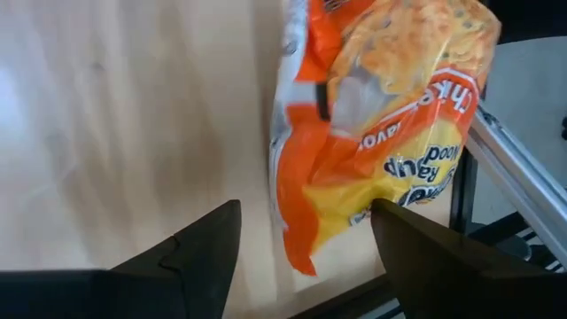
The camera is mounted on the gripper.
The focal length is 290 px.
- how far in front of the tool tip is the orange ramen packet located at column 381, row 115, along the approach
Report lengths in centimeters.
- 0.8 centimeters
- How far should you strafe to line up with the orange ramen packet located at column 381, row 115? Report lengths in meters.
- right 0.025 meters
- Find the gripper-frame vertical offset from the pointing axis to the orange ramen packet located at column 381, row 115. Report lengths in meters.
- up 0.036 meters
